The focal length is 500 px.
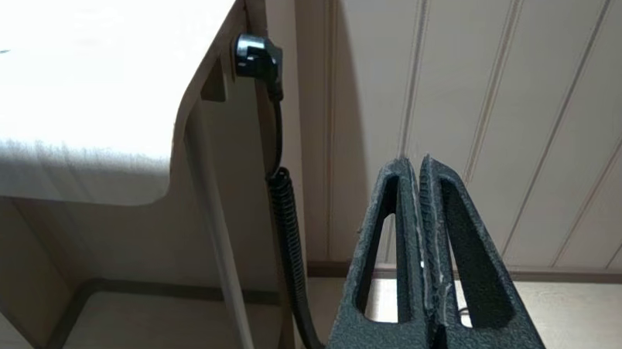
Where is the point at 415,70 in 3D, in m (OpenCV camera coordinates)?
(0.160, -0.158, 0.746)

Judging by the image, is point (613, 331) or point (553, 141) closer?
point (553, 141)

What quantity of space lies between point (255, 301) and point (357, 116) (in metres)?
0.558

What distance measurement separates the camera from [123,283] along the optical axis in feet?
3.987

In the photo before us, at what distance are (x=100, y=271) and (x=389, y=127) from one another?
767 millimetres

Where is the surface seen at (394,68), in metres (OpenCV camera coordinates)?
(0.127, -0.160, 0.743)

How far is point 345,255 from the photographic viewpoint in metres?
1.157

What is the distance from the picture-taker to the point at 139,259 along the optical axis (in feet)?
3.763

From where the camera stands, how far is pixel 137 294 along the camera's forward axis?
3.925 ft

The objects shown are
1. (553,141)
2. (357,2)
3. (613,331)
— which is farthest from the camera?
(613,331)

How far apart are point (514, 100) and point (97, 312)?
3.256ft

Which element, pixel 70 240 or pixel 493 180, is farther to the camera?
pixel 70 240

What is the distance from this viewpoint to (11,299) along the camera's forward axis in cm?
100.1

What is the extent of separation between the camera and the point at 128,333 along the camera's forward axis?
1.135m

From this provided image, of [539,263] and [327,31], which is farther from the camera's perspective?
[539,263]

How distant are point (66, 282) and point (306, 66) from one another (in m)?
0.781

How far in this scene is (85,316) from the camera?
1169 millimetres

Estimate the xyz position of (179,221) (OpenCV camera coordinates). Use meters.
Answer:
(-0.258, 0.095, 1.037)

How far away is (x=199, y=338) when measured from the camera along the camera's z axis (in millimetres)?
1118

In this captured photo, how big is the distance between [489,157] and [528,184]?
0.384 ft

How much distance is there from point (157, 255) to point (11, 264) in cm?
26.1

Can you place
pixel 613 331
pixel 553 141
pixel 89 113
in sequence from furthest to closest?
pixel 613 331
pixel 553 141
pixel 89 113

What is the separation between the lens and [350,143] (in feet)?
2.856
